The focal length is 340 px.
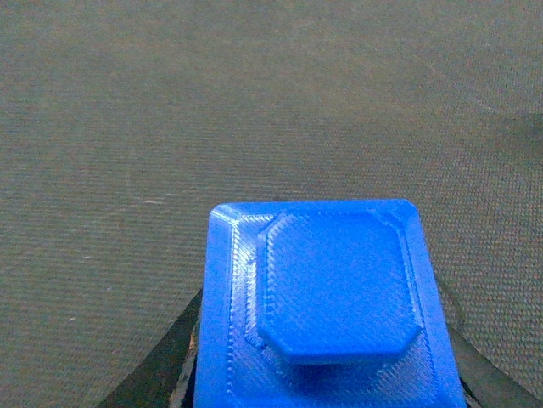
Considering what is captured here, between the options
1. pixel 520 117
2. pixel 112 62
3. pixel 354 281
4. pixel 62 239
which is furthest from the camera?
pixel 112 62

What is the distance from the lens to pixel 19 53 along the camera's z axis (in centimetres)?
23.9

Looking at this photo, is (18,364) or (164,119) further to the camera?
(164,119)

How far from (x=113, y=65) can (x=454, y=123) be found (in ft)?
0.715

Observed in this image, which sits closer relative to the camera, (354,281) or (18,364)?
(354,281)

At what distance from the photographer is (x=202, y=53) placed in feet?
0.764

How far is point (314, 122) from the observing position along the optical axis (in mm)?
192

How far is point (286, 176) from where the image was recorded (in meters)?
0.173

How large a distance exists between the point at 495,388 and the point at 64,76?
273mm

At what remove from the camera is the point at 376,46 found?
9.07 inches

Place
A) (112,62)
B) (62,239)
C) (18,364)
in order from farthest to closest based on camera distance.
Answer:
(112,62) → (62,239) → (18,364)

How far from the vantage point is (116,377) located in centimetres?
12.6

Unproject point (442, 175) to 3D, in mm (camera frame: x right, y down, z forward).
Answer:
(80, -19, 170)

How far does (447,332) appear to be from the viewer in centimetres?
6.4

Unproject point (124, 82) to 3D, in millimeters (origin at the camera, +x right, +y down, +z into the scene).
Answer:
(-100, -84, 219)

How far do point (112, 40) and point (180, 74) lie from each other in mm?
71

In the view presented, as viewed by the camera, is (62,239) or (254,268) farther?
(62,239)

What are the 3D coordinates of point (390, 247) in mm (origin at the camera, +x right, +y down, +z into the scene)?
(21, 7, 67)

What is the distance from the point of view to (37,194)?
6.77 inches

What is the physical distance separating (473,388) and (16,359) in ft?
0.507

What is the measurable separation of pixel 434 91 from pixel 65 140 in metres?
0.216

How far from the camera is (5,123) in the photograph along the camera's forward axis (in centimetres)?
20.1
